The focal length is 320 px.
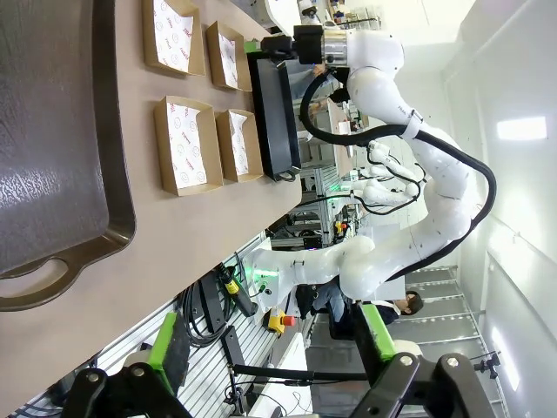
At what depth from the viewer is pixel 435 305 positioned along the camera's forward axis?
4.465 m

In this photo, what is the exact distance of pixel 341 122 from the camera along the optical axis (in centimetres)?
260.5

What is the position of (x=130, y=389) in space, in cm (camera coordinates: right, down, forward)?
(-4.9, 5.8, 8.5)

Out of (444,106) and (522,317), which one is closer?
(522,317)

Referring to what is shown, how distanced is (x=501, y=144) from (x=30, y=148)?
378.9 cm

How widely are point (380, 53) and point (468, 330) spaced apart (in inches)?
173.80

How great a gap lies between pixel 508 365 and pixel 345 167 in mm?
2838

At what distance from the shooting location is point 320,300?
2.727 metres

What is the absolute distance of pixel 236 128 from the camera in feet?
2.185

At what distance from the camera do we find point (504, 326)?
2.769 m

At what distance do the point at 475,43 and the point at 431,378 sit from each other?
418.0 cm

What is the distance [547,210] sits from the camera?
6.466 ft

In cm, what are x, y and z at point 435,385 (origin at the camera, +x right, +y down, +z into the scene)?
(5.0, 5.5, 8.1)

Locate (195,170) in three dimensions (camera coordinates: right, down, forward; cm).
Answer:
(-13.7, -7.1, 51.0)

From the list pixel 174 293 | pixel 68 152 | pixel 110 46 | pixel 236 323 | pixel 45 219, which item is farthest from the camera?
pixel 236 323

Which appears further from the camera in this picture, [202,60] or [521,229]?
[521,229]

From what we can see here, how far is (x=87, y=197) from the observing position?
300 mm

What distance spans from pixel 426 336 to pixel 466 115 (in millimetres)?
3191

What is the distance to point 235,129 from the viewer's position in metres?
0.659

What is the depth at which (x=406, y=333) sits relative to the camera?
4.075 metres

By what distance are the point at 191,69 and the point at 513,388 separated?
3.746 meters

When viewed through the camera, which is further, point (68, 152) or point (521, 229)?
point (521, 229)

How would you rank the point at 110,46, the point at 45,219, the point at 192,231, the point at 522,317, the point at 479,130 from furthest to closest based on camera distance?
the point at 479,130 → the point at 522,317 → the point at 192,231 → the point at 110,46 → the point at 45,219
